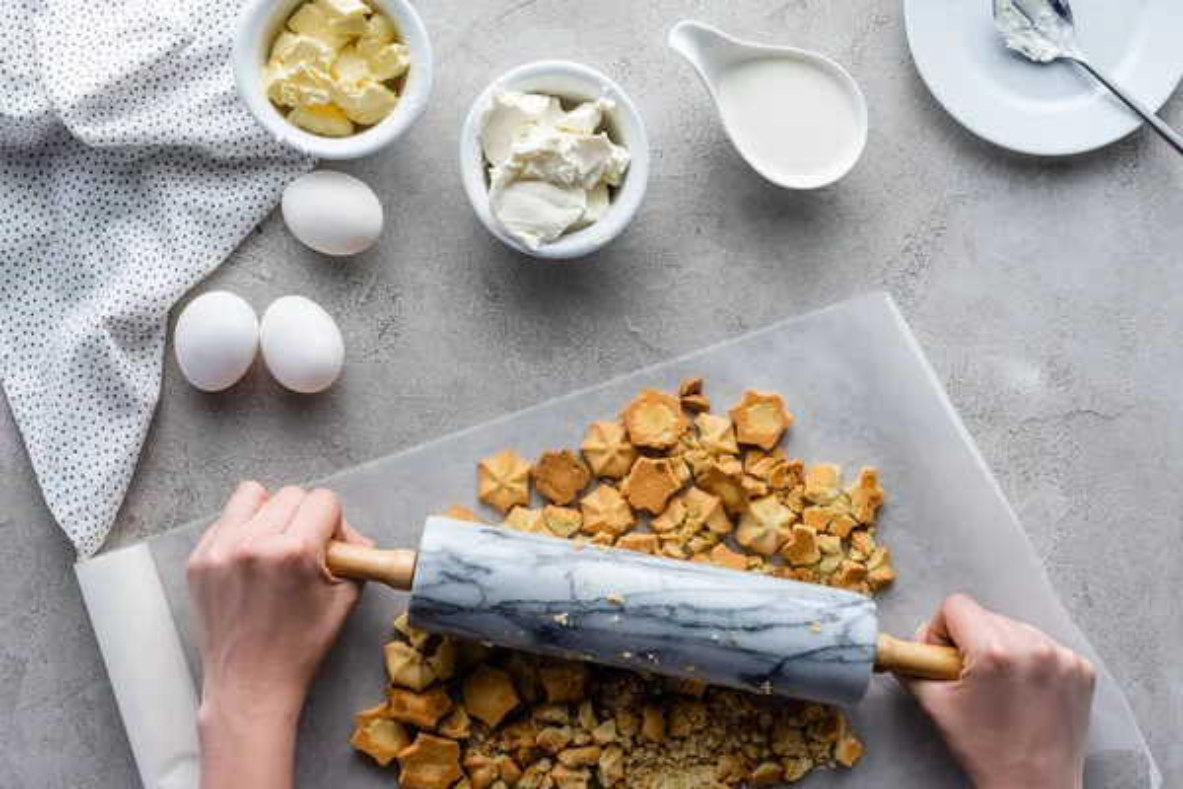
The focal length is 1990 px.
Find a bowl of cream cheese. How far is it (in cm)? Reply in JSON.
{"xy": [555, 158], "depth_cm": 106.6}
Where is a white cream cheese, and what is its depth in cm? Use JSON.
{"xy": [547, 164], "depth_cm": 106.9}
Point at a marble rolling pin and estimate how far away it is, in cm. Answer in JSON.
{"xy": [645, 612], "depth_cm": 102.9}
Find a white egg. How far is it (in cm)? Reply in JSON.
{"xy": [332, 212], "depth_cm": 108.4}
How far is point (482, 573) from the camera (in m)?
1.03
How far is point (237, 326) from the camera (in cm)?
107.9
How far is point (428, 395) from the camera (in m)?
1.13
